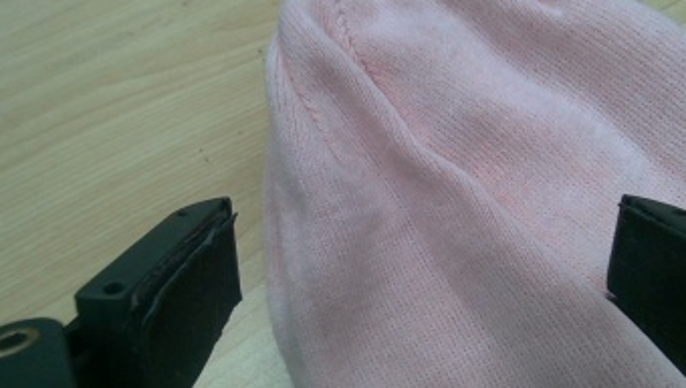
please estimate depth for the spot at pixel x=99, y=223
0.198 m
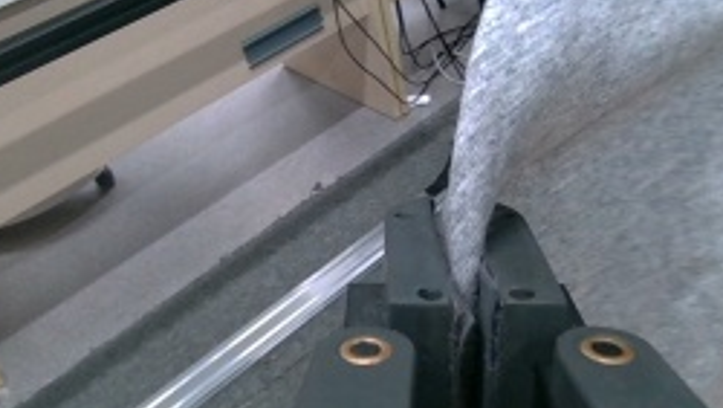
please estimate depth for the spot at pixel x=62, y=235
1.654 m
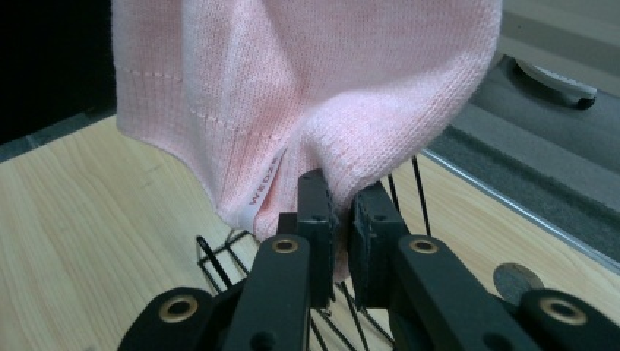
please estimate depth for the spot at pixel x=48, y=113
1.266 m
